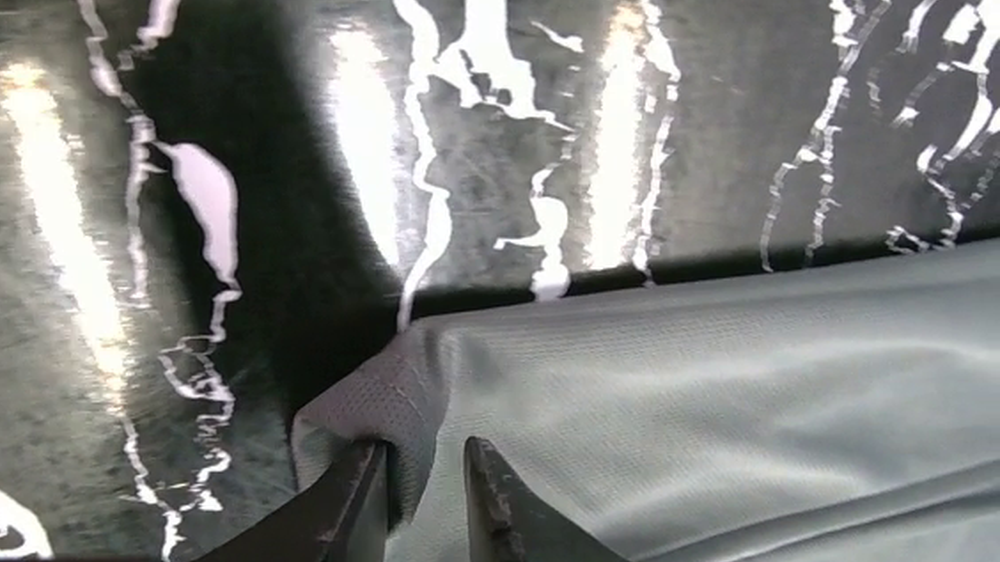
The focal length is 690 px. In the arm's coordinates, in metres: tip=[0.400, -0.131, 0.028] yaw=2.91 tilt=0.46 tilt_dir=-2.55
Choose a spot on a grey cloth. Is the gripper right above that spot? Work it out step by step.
Grey cloth: pixel (796, 421)
Where the gripper would land: (424, 446)
Offset right in the picture ~ 0.114 m
Offset up in the picture ~ -0.021 m, ignoring height (the point only appears above the landing spot because of the viewpoint)
Picture right, in the arm's axes = (cos(yaw), sin(yaw)) = (cos(2.91), sin(2.91)) = (-0.973, 0.230)
Picture up, in the arm's axes = (-sin(yaw), cos(yaw)) = (-0.230, -0.973)
Move = offset right * picture right + offset up * picture up = 0.114 * (-0.973, 0.230) + (-0.021) * (-0.230, -0.973) = (-0.106, 0.047) m
Target = tip + move = (0.400, -0.131) + (-0.106, 0.047) = (0.294, -0.084) m
Distance to move = sqrt((-0.106)**2 + 0.047**2) = 0.116 m
Lined up (within 0.02 m)? 0.116 >= 0.02, so no
